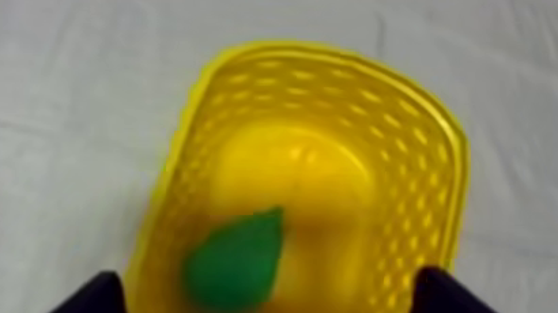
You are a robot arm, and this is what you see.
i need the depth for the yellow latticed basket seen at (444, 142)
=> 33.6 cm
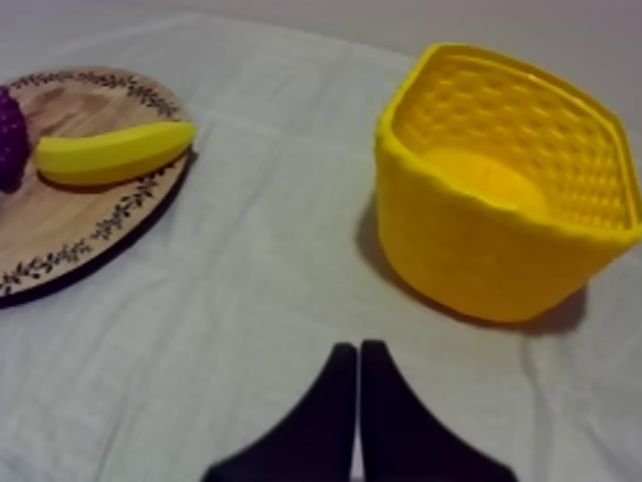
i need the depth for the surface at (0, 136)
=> 33.5 cm
